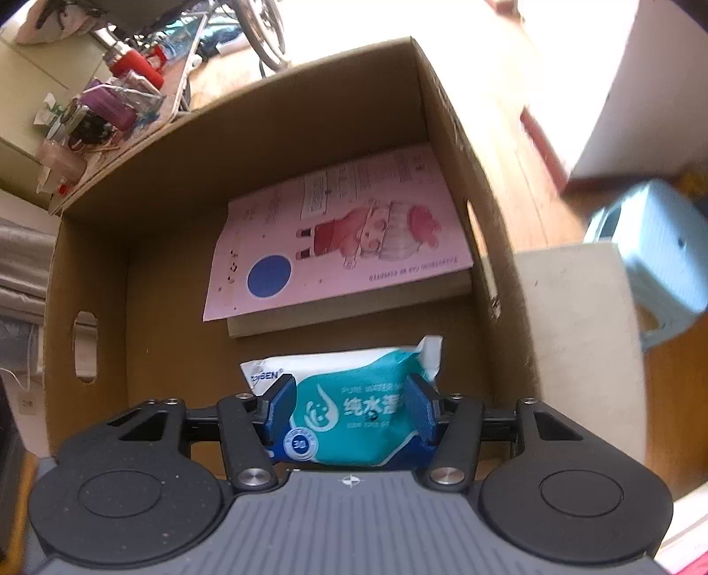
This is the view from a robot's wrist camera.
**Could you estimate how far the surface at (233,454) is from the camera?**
Approximately 6.6 cm.

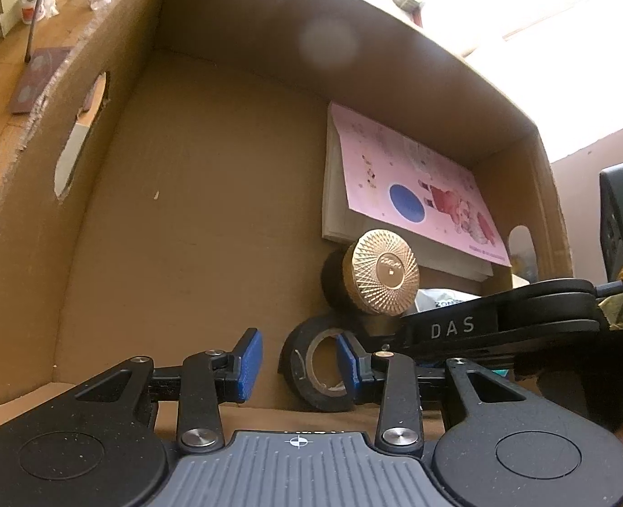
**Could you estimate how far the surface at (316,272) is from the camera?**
Approximately 24.4 cm.

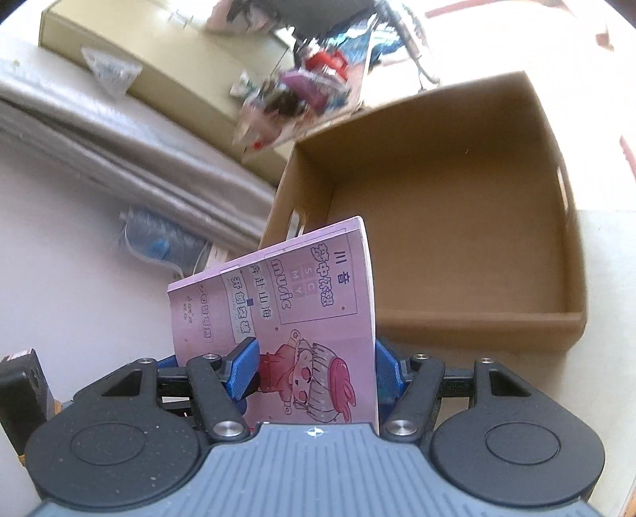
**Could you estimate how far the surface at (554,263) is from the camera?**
Approximately 23.0 cm.

